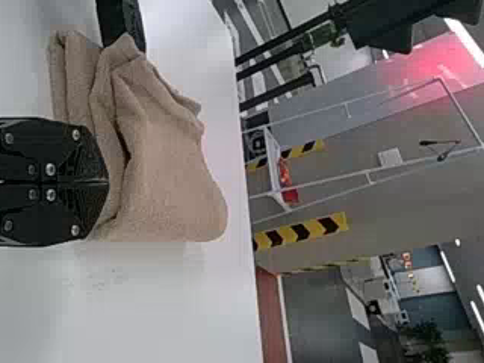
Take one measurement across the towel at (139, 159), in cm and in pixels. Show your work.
True size ≈ 17.5 cm
Opposite edges: (110, 47), (161, 240)
Apparent size = √((161 − 110)² + (240 − 47)²) = 200 px
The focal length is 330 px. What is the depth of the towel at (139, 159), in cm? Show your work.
Distance from the camera = focal length × true size / apparent size = 330 × 17.5 / 200 = 28.9 cm
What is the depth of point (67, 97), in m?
0.28
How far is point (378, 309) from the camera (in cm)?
799.0
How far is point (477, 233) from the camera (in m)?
2.31
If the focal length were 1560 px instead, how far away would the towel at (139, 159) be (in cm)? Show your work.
Distance from the camera = focal length × true size / apparent size = 1560 × 17.5 / 200 = 136.5 cm
